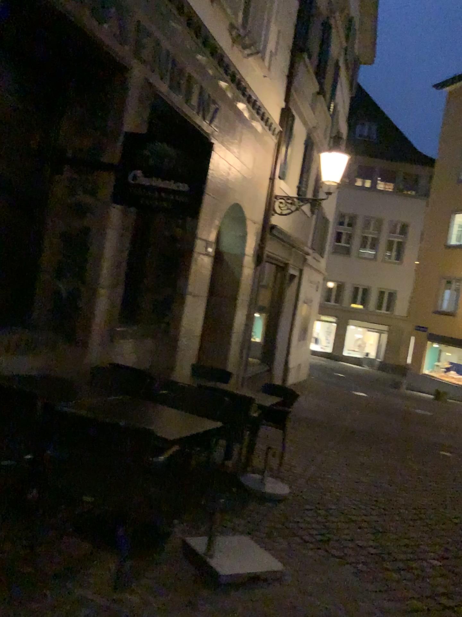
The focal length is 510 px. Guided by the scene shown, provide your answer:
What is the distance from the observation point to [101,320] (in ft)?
14.7

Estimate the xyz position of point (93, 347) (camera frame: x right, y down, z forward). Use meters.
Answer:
(-1.19, 0.40, 4.45)

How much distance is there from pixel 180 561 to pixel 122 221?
294cm

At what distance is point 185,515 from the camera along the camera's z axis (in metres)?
3.44

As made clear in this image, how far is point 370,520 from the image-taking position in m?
3.97

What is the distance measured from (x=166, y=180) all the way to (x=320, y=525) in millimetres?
2851

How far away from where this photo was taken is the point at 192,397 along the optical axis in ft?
13.8

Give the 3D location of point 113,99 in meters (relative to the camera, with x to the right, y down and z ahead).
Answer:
(-1.00, -1.73, 4.34)

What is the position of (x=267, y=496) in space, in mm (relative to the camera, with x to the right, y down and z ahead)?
(301, 1583, 4152)

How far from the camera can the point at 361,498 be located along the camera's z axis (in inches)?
176

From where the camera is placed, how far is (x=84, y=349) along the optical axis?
4391 mm

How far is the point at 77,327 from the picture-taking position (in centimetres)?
445

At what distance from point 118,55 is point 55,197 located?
1.28 m

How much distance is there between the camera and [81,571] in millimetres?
2461

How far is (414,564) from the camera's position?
3.28 m

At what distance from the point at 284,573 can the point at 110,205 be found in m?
3.16
